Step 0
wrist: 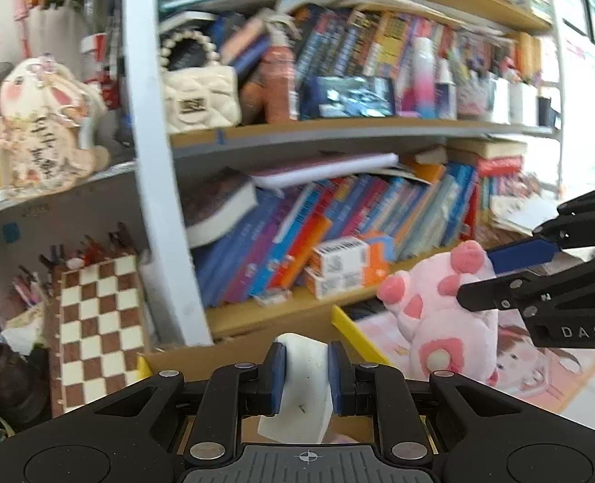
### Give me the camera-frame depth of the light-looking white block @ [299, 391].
roughly 137 mm

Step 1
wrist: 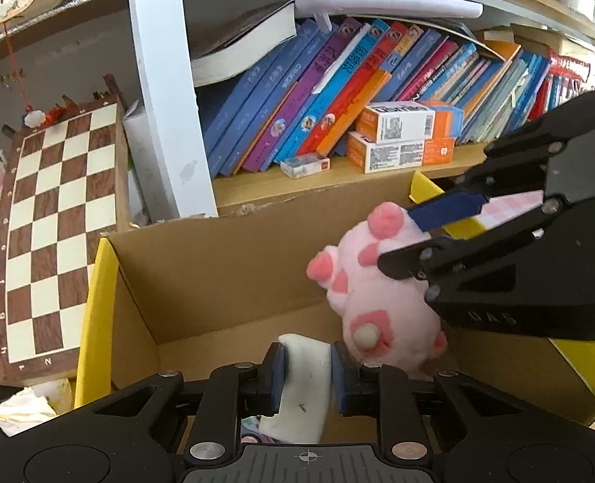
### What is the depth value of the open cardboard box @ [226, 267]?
roughly 249 mm

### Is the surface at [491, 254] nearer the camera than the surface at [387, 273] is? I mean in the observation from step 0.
yep

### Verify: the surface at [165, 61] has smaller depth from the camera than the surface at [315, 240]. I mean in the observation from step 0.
yep

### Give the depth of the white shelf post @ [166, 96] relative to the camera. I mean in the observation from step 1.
roughly 269 mm

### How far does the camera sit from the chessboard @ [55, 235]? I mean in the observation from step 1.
roughly 251 mm

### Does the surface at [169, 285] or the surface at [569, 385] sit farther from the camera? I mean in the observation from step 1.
the surface at [169, 285]

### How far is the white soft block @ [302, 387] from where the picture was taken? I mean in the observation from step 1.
roughly 139 mm

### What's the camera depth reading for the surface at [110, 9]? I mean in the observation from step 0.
roughly 353 mm

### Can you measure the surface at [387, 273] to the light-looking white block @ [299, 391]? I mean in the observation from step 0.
roughly 503 mm

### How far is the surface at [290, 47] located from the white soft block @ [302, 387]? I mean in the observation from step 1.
roughly 371 mm

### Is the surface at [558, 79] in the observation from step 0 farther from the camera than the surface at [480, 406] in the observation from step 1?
yep

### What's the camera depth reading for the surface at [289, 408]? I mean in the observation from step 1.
roughly 136 mm

